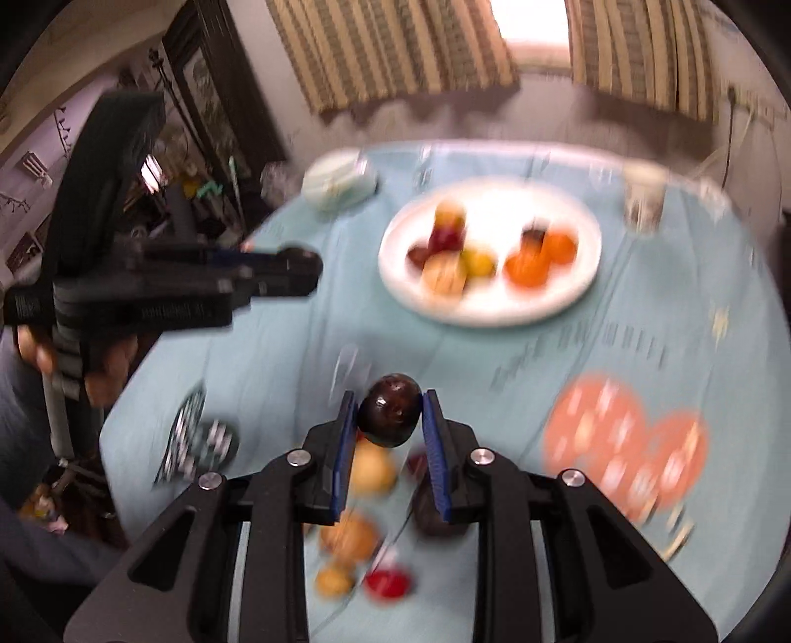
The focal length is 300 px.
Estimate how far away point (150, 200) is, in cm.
288.4
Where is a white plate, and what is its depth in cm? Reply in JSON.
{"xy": [501, 206], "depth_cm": 37.4}
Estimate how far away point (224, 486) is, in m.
0.061
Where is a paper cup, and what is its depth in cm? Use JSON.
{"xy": [641, 224], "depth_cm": 27.2}
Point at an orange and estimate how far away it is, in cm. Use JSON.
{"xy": [558, 244], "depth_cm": 26.6}
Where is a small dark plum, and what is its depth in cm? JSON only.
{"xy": [388, 414], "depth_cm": 11.5}
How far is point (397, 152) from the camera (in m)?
0.628
